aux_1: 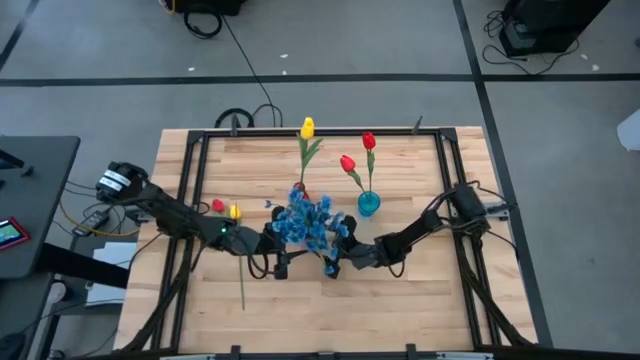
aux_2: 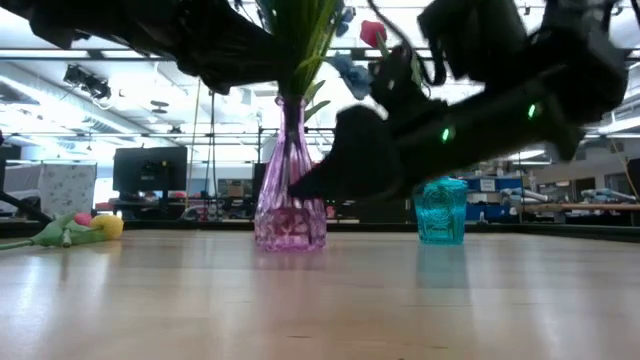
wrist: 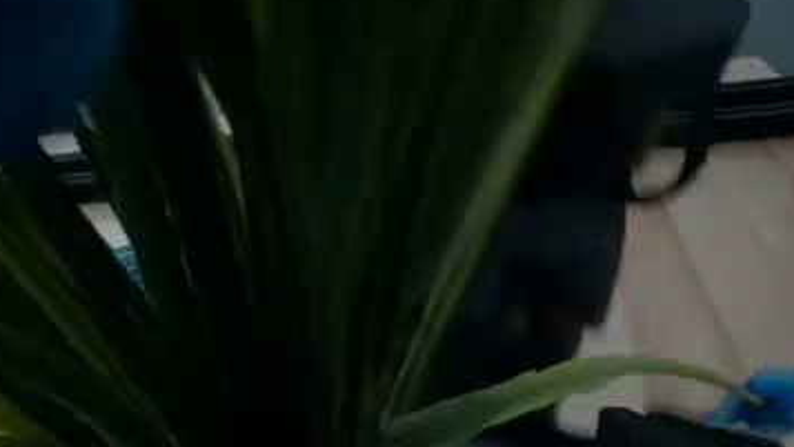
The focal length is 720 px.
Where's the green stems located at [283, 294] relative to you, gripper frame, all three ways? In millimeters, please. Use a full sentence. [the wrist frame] Measured from the fingertips in the gripper frame, the green stems located at [283, 294] lie 24 mm left, 28 mm up and 11 mm back.
